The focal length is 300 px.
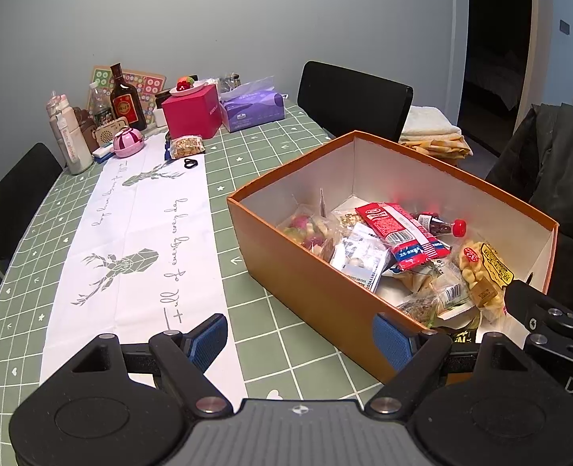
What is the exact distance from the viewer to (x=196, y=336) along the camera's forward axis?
107 millimetres

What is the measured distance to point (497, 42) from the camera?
1.718 metres

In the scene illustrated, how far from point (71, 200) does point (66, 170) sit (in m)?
0.273

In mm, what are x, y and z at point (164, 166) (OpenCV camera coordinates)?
(-279, -154, 632)

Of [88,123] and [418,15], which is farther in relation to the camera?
[418,15]

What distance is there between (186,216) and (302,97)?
571 mm

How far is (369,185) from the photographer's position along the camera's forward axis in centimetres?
42.5

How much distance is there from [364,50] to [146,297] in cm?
107.6

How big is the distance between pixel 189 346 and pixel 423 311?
0.735 feet

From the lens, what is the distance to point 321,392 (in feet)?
0.824

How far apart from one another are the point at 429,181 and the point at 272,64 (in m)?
0.797

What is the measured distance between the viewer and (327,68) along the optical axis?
2.432 ft

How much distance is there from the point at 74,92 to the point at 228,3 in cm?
58.7

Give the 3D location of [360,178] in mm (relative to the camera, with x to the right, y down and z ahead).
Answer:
(110, -82, 431)

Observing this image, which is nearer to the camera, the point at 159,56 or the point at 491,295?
the point at 491,295

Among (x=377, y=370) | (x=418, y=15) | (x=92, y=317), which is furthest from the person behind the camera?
(x=418, y=15)

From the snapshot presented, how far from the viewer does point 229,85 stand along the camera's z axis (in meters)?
0.842

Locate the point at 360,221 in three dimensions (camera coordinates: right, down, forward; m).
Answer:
(0.098, -0.016, 0.386)

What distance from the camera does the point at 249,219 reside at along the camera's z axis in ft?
0.917

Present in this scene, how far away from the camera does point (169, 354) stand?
0.083 meters

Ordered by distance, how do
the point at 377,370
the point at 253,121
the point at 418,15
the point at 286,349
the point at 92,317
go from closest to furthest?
the point at 377,370, the point at 286,349, the point at 92,317, the point at 253,121, the point at 418,15

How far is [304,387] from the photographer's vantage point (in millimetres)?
257
